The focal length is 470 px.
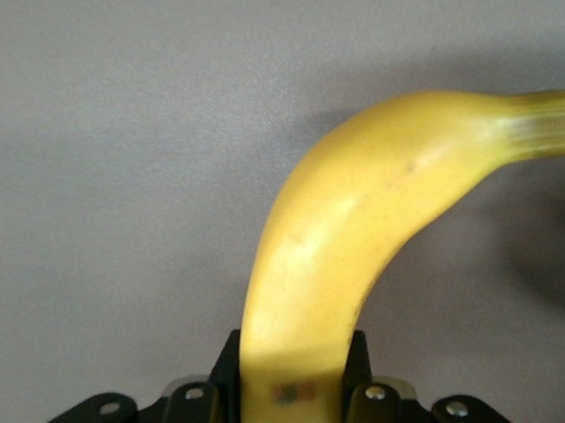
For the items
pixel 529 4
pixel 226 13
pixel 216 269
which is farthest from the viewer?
pixel 216 269

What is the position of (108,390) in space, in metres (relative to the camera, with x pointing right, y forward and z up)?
(-0.081, 0.228, -0.084)

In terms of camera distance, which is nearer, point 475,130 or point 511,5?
point 475,130

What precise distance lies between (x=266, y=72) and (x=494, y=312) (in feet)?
0.425

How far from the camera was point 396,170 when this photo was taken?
0.116 meters

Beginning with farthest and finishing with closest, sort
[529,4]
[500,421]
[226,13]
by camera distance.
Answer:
[226,13]
[529,4]
[500,421]

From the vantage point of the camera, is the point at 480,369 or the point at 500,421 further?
the point at 480,369

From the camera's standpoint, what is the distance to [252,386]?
0.131 metres

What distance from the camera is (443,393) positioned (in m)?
0.190

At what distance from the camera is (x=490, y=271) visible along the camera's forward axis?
174 mm

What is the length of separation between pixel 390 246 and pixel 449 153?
2.9cm

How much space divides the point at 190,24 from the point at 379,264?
0.401ft

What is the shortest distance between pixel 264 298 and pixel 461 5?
12.3 cm

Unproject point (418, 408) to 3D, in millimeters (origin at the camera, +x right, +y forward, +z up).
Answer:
(36, 120, -52)

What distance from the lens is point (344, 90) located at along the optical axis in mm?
174

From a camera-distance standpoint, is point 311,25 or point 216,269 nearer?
point 311,25

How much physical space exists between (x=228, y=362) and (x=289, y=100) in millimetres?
98

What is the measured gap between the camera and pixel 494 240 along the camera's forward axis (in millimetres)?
171

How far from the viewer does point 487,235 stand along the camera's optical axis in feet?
0.562

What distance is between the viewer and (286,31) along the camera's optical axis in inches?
6.88

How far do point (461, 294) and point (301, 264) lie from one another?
89 mm

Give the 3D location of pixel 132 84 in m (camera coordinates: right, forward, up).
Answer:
(-0.061, 0.194, 0.052)

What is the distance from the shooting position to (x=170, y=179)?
0.198 meters
